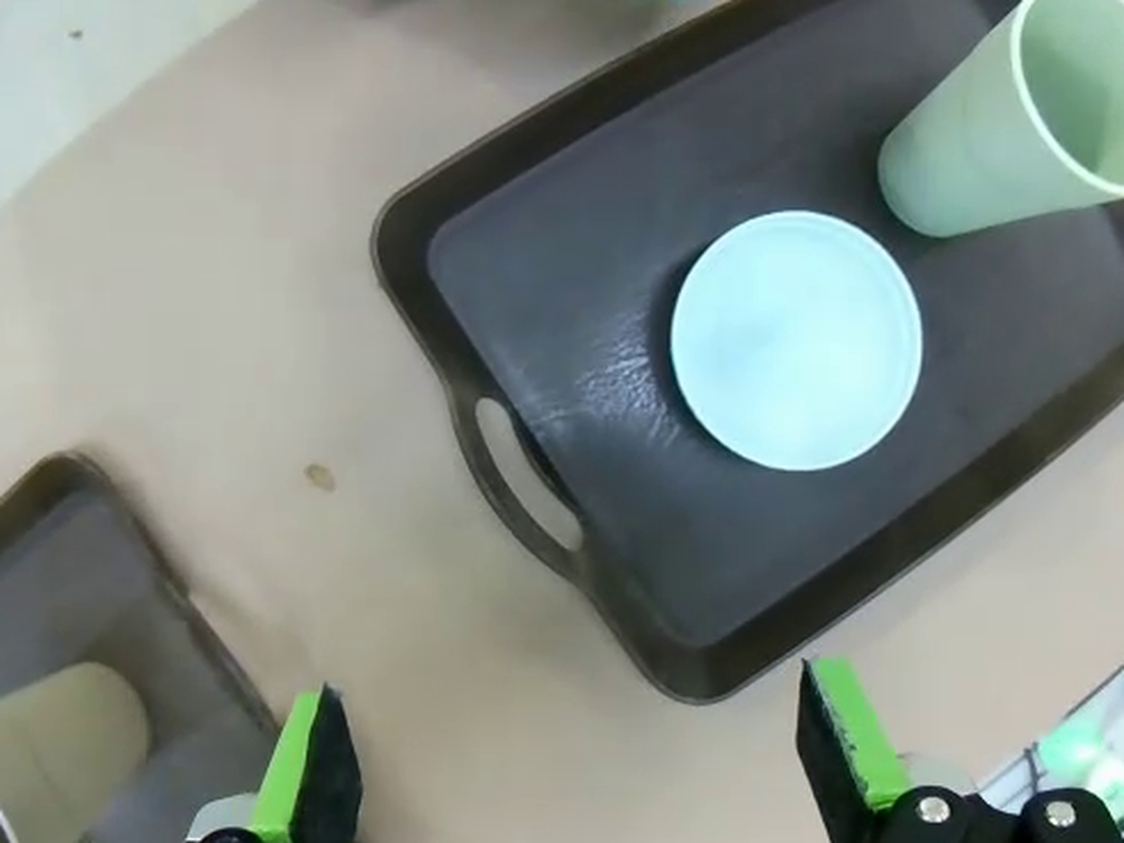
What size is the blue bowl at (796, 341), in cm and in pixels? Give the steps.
Real size ≈ 11.3 cm
Edge pixels: (796, 211), (796, 469)
Apparent size = 469 - 211 = 258 px
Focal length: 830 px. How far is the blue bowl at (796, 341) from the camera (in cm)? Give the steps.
Distance = focal length * real size / apparent size = 830 * 11.3 / 258 = 36.4 cm
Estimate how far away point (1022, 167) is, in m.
0.277
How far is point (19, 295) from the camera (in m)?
0.365
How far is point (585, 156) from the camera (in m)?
0.394
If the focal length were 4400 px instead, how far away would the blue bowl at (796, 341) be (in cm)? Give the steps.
Distance = focal length * real size / apparent size = 4400 * 11.3 / 258 = 192.7 cm
